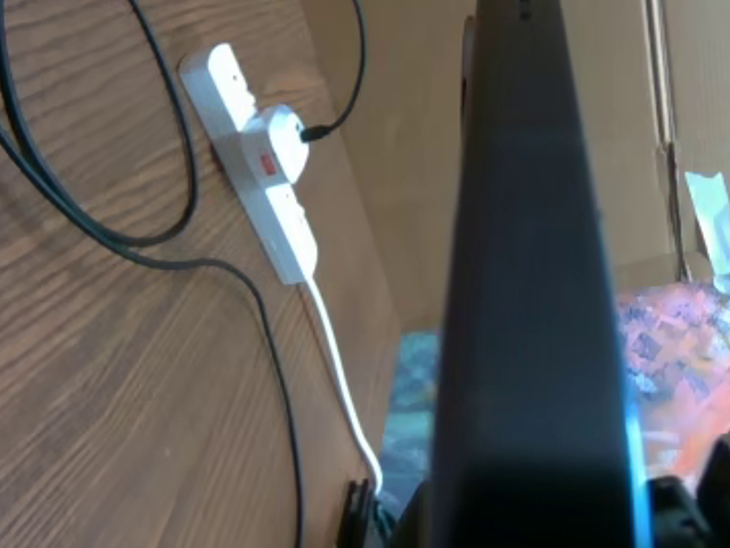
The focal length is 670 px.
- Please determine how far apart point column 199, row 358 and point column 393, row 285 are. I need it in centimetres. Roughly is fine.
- 60 cm
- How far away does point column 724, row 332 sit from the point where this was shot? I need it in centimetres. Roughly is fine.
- 99 cm
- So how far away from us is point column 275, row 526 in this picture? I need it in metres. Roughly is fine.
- 0.50 m
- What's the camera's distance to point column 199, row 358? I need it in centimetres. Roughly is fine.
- 45 cm
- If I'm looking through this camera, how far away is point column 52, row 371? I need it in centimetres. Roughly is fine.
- 32 cm
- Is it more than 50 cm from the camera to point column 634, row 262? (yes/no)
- yes
